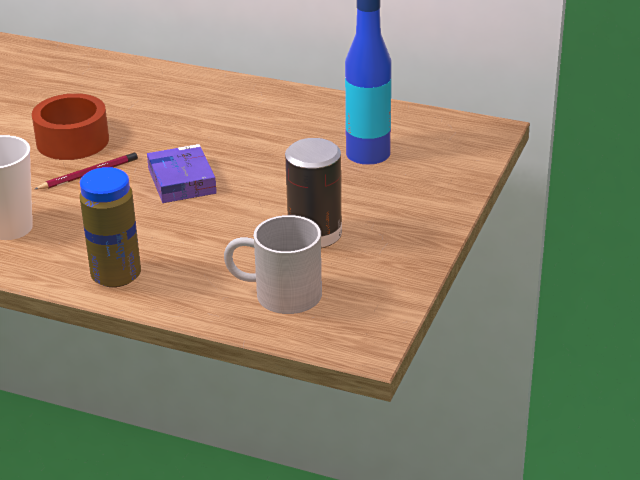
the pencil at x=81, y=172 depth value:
1.81 meters
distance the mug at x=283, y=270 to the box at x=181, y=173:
0.30 meters
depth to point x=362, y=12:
1.72 meters
